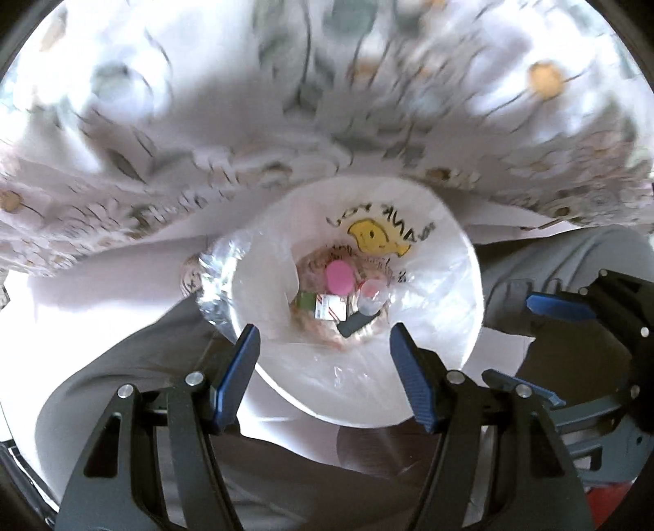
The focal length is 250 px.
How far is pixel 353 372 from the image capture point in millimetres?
307

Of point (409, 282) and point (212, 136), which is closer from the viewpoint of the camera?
point (212, 136)

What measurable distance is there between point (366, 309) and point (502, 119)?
0.402m

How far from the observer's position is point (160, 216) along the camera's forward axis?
0.675 feet

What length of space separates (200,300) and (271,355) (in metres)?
0.091

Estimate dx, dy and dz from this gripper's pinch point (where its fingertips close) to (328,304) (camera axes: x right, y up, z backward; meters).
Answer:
(0.008, -0.032, -0.323)

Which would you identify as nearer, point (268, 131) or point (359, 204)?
point (268, 131)

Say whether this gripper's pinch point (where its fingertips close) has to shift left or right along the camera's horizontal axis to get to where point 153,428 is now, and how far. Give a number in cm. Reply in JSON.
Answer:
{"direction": "left", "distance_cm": 5.9}

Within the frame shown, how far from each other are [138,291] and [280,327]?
437mm

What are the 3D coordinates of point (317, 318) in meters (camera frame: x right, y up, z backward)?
(-0.013, -0.093, -0.453)

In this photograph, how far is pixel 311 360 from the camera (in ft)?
0.952

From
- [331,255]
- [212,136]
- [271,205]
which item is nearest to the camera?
[212,136]

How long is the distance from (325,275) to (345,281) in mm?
37

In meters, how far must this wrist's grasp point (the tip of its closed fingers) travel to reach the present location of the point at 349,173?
0.098

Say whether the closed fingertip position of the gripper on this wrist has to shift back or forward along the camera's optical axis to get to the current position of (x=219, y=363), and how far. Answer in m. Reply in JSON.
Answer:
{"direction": "back", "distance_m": 0.048}

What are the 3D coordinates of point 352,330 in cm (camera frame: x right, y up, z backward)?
(5.4, -11.7, -46.1)

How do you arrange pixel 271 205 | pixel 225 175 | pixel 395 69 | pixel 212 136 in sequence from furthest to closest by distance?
pixel 271 205
pixel 225 175
pixel 212 136
pixel 395 69

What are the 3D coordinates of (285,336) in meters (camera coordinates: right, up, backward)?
(-0.048, -0.085, -0.301)

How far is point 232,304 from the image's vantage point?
20.8 cm

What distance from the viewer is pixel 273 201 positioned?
0.227m

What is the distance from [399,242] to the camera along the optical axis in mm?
329

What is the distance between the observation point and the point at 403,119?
90 millimetres

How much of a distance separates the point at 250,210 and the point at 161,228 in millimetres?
106

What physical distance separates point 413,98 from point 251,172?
92 mm

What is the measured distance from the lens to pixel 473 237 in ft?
1.637

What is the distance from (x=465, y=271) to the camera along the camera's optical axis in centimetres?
23.7

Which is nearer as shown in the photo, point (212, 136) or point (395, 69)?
point (395, 69)
